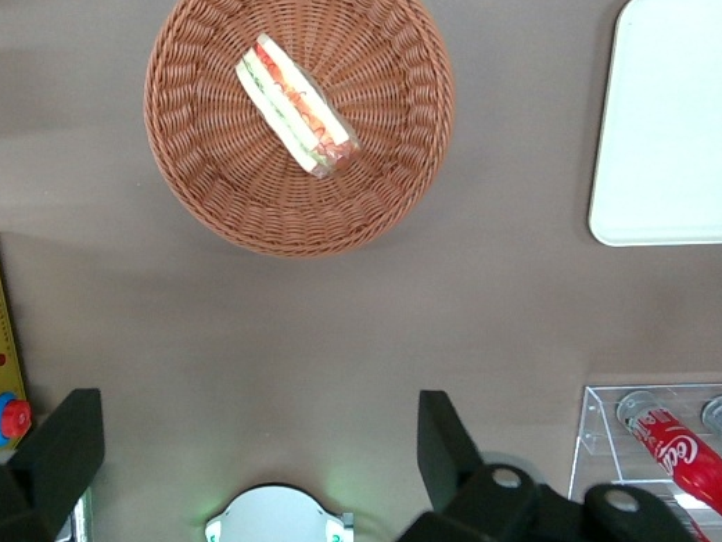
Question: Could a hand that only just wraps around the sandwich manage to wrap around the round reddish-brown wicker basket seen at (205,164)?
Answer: No.

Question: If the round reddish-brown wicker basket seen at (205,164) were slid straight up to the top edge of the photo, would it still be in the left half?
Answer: Yes.

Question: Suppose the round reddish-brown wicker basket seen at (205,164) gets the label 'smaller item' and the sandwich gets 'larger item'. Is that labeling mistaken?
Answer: Yes.

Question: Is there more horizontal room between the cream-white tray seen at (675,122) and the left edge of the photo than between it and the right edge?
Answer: Yes.

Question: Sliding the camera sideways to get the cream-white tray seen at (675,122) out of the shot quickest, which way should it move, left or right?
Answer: Left.

